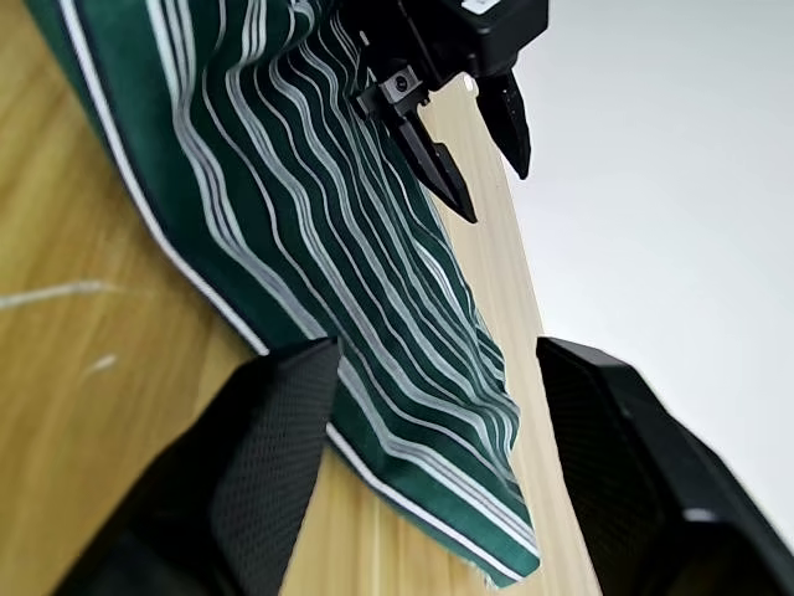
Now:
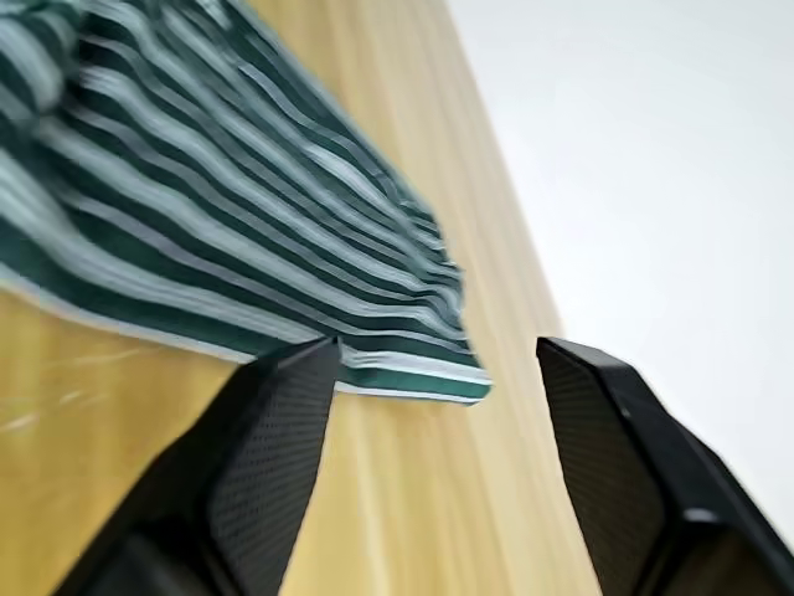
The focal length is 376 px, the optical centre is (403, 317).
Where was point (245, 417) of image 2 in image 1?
on the gripper
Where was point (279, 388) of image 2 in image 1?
on the gripper
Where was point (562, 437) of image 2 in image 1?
on the gripper
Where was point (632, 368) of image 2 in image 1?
on the gripper
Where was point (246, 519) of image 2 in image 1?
on the gripper
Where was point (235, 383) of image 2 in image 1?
on the gripper
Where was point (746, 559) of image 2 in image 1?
on the gripper
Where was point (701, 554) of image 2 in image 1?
on the gripper
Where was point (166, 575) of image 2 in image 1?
on the gripper
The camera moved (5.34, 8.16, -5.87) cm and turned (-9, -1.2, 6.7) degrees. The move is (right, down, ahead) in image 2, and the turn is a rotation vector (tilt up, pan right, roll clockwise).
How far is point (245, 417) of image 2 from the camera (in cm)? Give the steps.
In image 1: it moves with the camera, so can't triangulate
Depth by eye ≈ 6.2 cm
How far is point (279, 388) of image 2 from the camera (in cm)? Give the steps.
In image 1: it moves with the camera, so can't triangulate
Depth by eye ≈ 6.9 cm
